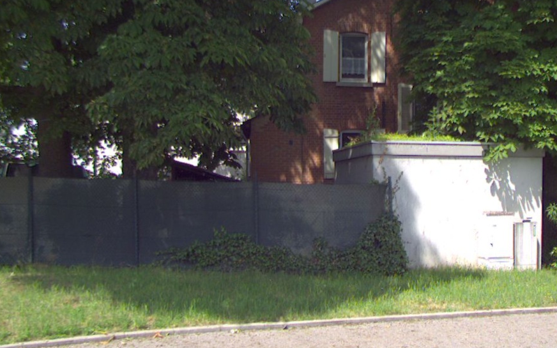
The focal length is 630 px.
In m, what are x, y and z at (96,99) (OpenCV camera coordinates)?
(-2.61, -1.02, 9.32)

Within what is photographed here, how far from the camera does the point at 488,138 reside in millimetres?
12325

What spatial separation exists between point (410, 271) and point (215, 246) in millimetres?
3269

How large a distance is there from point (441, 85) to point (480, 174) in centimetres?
189

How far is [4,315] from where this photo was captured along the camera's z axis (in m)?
6.59

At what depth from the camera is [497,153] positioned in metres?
12.1

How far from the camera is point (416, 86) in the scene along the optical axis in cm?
1352

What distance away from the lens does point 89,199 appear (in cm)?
1079

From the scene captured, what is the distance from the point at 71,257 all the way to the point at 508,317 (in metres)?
7.09

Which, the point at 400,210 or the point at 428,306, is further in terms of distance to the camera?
the point at 400,210

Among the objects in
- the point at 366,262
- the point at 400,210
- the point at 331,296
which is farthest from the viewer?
the point at 400,210

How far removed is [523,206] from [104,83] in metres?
8.22

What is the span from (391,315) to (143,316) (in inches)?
113

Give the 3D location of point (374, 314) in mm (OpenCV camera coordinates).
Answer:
(1137, 1597, 7350)

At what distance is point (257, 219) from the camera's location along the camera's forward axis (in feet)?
34.9

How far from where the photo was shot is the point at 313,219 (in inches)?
417

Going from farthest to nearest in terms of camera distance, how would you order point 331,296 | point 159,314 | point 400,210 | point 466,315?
point 400,210, point 331,296, point 466,315, point 159,314

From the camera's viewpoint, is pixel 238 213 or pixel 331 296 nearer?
pixel 331 296

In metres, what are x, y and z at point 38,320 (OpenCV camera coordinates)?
(-2.40, 1.42, 6.35)

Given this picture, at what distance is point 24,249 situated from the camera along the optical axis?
1085 centimetres

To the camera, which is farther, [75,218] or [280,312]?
[75,218]

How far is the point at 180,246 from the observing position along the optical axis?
35.1 feet

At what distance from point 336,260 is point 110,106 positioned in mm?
4243
